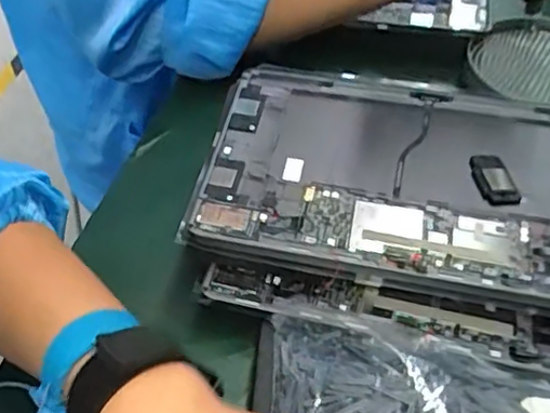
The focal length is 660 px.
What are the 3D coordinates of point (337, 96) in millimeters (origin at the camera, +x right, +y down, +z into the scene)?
(40, -73, 479)

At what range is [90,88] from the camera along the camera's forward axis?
68.1 centimetres

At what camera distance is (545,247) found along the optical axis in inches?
15.24

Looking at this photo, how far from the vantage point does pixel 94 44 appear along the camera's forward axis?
51.5 centimetres

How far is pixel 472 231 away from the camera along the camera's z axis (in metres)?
0.39

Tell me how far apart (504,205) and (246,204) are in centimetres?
14.9

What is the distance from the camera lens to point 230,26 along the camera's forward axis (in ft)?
1.63

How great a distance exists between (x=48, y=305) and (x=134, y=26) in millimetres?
280

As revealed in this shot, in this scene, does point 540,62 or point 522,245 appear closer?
point 522,245

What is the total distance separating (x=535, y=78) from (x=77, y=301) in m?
0.45

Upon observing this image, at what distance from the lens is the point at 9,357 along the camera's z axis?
0.32 metres

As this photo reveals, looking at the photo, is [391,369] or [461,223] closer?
[391,369]

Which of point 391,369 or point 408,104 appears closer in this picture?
point 391,369

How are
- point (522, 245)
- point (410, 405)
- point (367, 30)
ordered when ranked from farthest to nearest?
point (367, 30) > point (522, 245) > point (410, 405)

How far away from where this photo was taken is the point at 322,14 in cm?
55.2

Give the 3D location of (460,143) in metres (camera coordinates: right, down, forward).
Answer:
(0.114, -0.037, 0.450)

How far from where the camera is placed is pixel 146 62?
0.54m

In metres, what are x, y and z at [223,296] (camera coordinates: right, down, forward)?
(-0.030, 0.052, 0.376)

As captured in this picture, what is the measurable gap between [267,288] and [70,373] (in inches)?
5.82

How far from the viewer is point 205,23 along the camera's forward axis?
19.49 inches

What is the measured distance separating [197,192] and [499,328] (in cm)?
18.5

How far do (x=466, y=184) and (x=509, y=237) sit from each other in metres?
0.04

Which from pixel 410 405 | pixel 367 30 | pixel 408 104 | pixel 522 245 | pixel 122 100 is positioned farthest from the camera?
pixel 122 100
